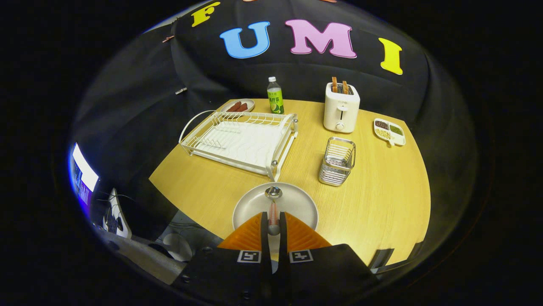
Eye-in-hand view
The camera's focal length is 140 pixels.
Question: What's the as-the-crow-flies distance from the spot at pixel (x=309, y=130) to the spot at pixel (x=364, y=243)? (Unit: cm)
Answer: About 47.2 cm

Question: What's the as-the-crow-flies distance from the spot at pixel (x=209, y=72) to the spot at pixel (x=257, y=143)? (Unit: cm)
Answer: About 82.2 cm

Question: What's the as-the-crow-flies distance from the spot at pixel (x=370, y=97) to the spot at pixel (x=383, y=150)? (Unit: cm)
Answer: About 45.8 cm

Question: If I'm looking through this camera, how far away is the spot at pixel (x=383, y=150)? (Unit: cm)
Answer: About 38.5 cm

